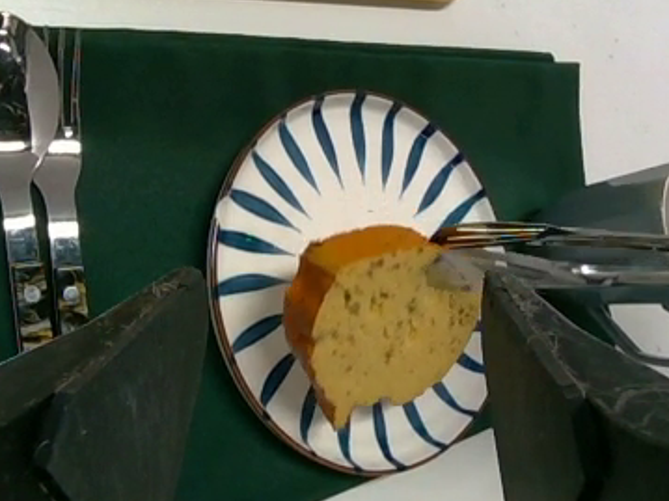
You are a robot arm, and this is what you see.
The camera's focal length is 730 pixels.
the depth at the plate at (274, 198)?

about 36.9 centimetres

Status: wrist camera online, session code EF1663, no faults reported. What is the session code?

The session code is EF1663.

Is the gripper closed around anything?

No, its fingers are apart

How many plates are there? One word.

One

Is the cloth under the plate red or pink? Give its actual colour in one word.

Green

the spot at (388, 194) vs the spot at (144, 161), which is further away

the spot at (388, 194)

